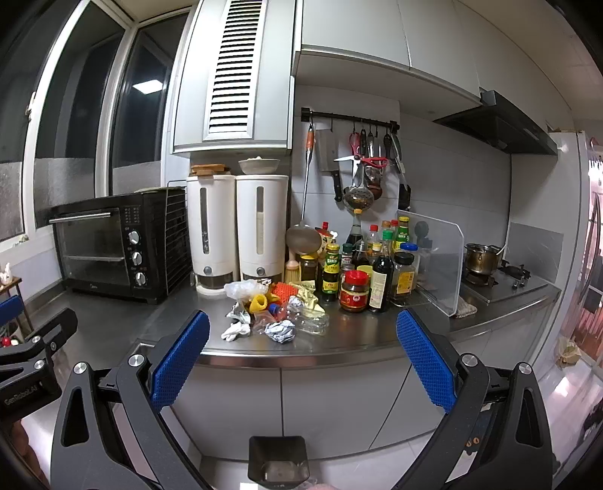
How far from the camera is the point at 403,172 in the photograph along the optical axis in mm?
832

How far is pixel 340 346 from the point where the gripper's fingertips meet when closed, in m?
0.444

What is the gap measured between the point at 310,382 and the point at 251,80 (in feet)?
3.193

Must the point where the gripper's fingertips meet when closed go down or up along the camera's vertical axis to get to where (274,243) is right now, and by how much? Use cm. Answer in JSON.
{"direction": "up", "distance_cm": 5.0}

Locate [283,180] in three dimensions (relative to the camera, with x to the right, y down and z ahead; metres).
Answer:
(-0.052, -0.206, 0.692)

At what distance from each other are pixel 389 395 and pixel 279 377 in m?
0.369

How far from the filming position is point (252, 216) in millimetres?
686

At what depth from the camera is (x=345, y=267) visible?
2.400 feet

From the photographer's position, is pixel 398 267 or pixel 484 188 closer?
pixel 398 267

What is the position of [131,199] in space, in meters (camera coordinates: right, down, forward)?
(-0.490, -0.140, 0.533)

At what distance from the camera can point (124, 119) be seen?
85.9cm

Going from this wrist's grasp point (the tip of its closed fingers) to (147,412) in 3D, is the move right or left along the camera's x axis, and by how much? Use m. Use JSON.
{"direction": "left", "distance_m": 0.047}

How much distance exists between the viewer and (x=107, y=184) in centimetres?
87.8

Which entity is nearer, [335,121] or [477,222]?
[335,121]

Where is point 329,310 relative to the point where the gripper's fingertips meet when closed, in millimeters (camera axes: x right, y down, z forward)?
(86, 155, 555)

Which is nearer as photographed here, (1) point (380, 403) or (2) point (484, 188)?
(1) point (380, 403)

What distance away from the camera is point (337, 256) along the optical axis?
0.712 meters

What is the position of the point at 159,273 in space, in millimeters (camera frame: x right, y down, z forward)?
(-451, 83, 639)

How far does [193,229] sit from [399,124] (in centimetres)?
89.1

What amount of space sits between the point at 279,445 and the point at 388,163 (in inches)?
44.81

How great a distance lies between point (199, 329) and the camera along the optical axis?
0.099 m

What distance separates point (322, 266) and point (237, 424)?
62.7 cm

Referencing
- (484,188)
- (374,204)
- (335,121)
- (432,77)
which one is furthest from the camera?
(484,188)

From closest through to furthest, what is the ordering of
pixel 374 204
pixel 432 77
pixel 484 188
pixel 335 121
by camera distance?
pixel 432 77 → pixel 335 121 → pixel 374 204 → pixel 484 188

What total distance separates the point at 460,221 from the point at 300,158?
96.9cm

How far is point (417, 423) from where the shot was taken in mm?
691

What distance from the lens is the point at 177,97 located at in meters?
0.636
